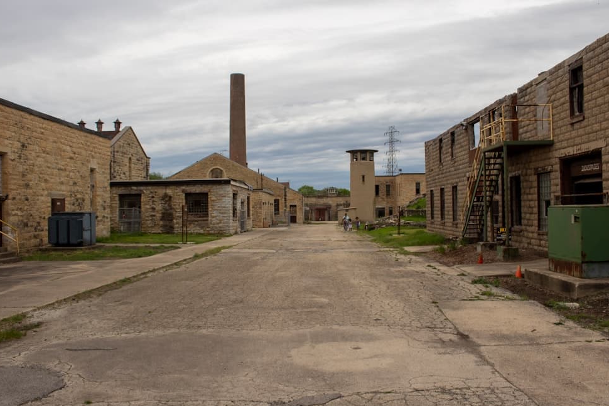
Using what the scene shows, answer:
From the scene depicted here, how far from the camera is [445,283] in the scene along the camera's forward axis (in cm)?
1226

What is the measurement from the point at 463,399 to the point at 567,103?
13.0 m

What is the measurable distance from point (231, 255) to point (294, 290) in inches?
401

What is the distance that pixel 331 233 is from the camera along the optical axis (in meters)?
42.7

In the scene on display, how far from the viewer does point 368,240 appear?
31179 millimetres

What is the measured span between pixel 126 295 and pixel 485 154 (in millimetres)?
13366

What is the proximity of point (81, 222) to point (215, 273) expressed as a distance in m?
10.2

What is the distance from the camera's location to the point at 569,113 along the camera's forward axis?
49.4 feet

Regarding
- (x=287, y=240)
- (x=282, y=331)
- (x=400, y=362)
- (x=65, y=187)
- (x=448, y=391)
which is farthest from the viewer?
(x=287, y=240)

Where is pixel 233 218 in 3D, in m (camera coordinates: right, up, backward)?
(-5.26, -1.11, -38.81)

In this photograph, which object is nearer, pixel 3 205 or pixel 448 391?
pixel 448 391

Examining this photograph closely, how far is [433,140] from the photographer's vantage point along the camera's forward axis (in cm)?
2981

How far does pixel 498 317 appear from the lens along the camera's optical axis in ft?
27.1

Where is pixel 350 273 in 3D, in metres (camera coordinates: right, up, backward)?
(1.26, -1.94, -14.47)

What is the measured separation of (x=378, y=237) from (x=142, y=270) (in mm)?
20229

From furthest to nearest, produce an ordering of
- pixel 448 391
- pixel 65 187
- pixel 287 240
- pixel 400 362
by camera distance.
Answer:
pixel 287 240
pixel 65 187
pixel 400 362
pixel 448 391

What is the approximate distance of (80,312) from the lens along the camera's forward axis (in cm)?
926

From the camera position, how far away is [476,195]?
20905mm

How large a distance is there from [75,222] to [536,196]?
1785 cm

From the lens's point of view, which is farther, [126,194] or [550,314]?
[126,194]

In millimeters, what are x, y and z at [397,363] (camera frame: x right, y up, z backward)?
(1045, -1794, -5857)

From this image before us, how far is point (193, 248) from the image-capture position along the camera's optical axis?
80.7ft

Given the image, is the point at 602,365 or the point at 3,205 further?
the point at 3,205
